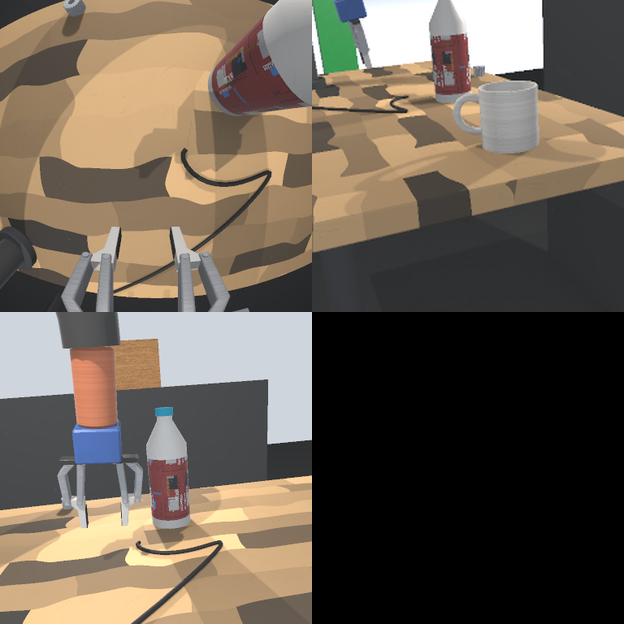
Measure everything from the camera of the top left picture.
The depth at the bottle @ 288,60 is 60 mm.
The straight-line distance between the bottle @ 288,60 and the gear @ 75,7 is 246 mm.
Of point 237,87 and the gear @ 75,7, the camera is closer to point 237,87.
Point 89,36 appears at a camera distance of 178 mm.
From where the picture was taken, point 245,25 is about 175 mm away.
In camera coordinates, point 101,46 has a depth of 181 mm.
